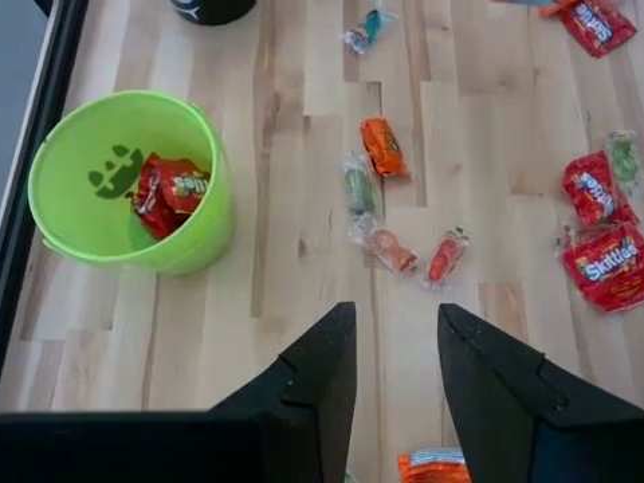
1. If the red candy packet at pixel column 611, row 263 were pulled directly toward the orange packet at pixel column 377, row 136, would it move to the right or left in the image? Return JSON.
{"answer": "left"}
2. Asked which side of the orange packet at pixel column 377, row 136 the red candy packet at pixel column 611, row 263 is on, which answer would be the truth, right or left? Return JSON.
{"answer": "right"}
